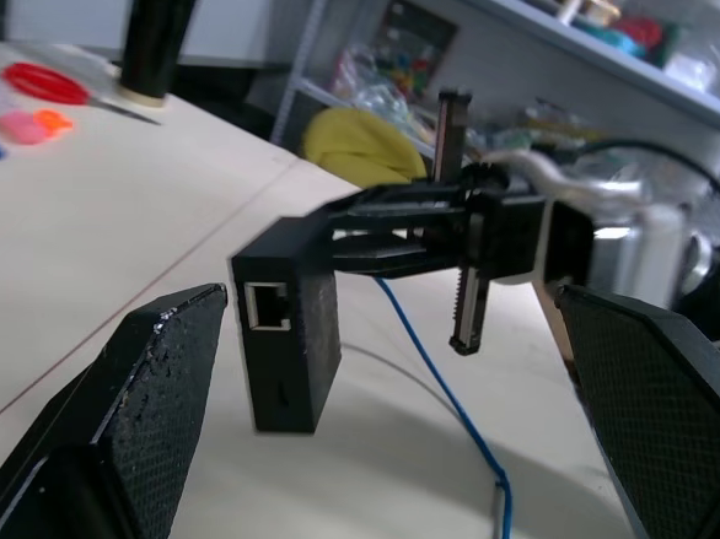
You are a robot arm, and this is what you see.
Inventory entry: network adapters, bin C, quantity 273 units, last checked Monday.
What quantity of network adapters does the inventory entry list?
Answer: 273 units
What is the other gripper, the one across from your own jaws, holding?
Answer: A black box with a socket
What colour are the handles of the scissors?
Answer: The handles of the scissors are red.
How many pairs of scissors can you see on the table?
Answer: There is one pair of scissors.
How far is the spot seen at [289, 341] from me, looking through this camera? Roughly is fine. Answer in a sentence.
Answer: I'd say 133 mm.
